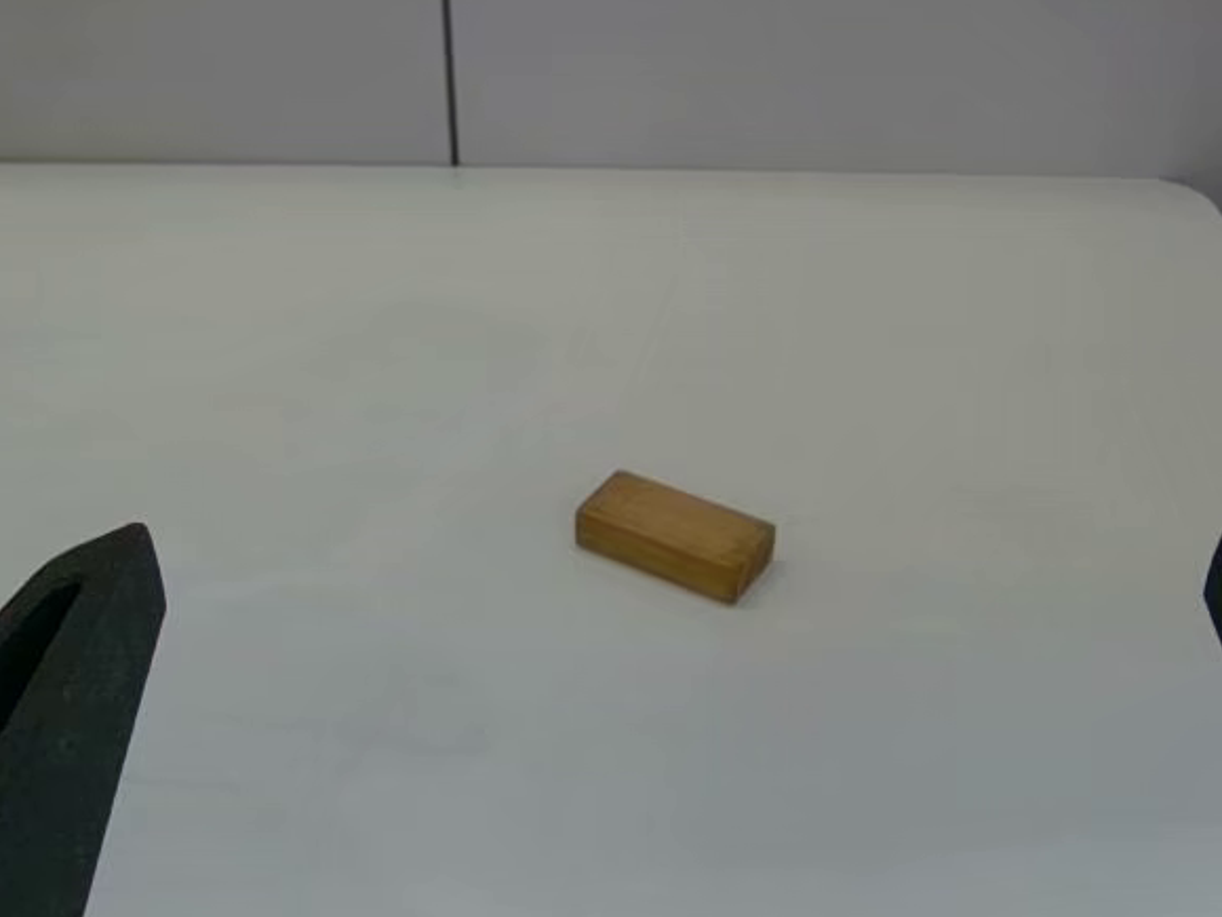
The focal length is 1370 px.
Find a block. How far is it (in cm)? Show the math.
Pixel: (660, 530)
Edge pixels: (582, 503), (763, 568)
Size in the image = sqrt((763 - 582)^2 + (568 - 503)^2) = 192 px
Real size: about 6.3 cm
Depth = focal length * real size / size in the image = 1370 * 6.3 / 192 = 45.0 cm
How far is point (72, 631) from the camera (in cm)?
10.4
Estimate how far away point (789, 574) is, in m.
0.44
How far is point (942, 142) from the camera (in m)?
0.66
